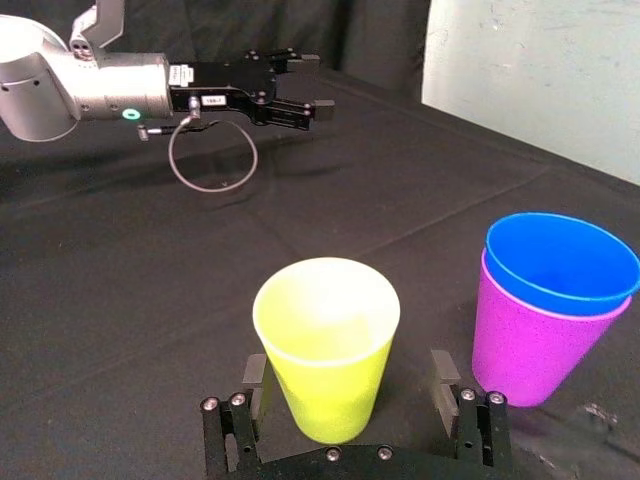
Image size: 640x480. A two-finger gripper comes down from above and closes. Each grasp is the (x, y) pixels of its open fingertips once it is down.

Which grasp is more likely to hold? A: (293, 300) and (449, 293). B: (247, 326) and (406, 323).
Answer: B

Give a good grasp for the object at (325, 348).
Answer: [[239, 350], [416, 342]]

